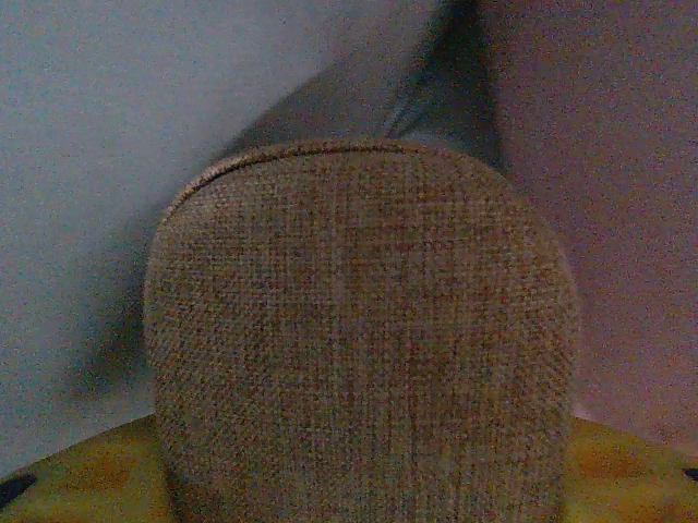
distance from the brown woven pouch @ 360,316 to the spot at pixel 651,472 is roughly 49 millimeters
Seen from the camera, the brown woven pouch @ 360,316 lies at a depth of 56 millimeters.
Measured from the camera, the spot at pixel 284,309 is 57 millimeters away.
Going straight from the spot at pixel 398,250 to the spot at pixel 338,333 covers 14 millimeters.
The picture puts the spot at pixel 386,432 at a depth of 57 millimeters.
The estimated depth of the spot at pixel 651,472 from the camera is 61 millimeters.
The picture puts the spot at pixel 338,333 at a depth of 57 millimeters.
